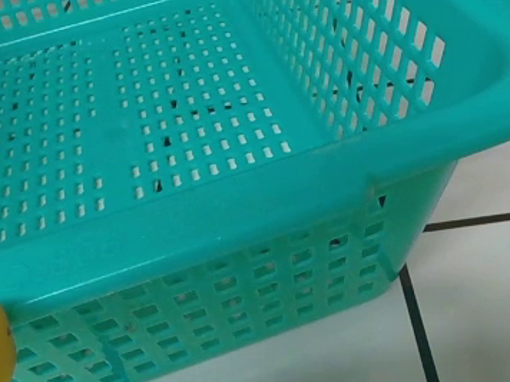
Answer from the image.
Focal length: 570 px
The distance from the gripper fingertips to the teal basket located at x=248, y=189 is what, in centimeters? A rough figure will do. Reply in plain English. Measured at the fingertips, my distance to the teal basket is 3 centimeters.
